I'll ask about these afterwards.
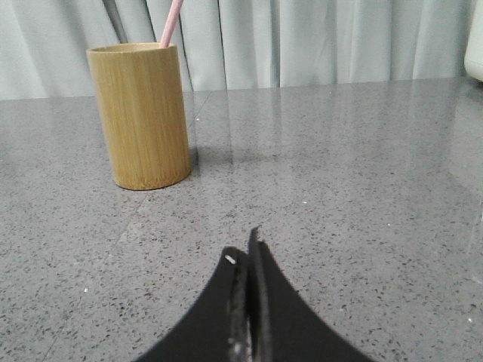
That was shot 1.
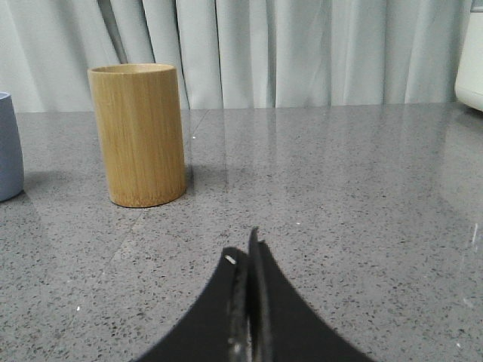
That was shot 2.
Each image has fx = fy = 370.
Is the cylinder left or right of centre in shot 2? Left.
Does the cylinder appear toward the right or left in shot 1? Left.
